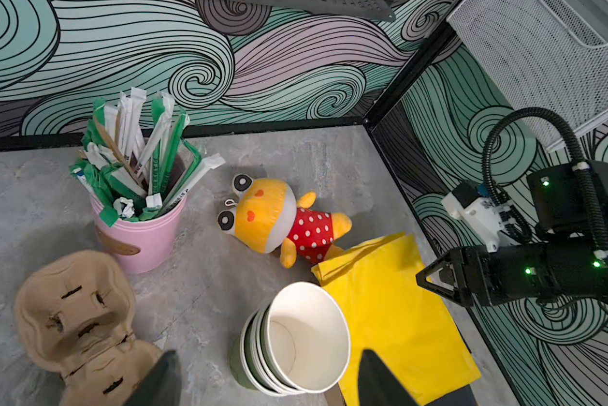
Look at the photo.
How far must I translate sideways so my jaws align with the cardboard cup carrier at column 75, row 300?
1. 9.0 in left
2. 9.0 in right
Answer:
1
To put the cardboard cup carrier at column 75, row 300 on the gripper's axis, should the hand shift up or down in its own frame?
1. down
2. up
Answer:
1
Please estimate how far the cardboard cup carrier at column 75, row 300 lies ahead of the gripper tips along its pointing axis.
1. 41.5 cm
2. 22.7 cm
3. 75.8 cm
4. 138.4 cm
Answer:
2
